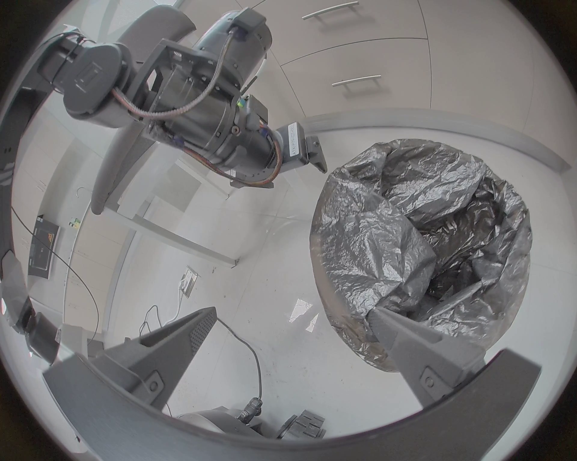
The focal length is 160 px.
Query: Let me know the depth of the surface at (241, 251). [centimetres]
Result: About 53.3 centimetres from the camera.
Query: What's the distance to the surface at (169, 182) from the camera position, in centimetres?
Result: That's 80.3 centimetres.
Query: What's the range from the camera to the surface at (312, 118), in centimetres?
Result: Its depth is about 58.0 centimetres.
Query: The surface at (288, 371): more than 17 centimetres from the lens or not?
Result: yes
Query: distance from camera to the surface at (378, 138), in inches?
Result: Close to 18.7 inches.
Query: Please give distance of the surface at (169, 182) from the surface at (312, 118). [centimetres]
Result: About 89.9 centimetres, straight-line.
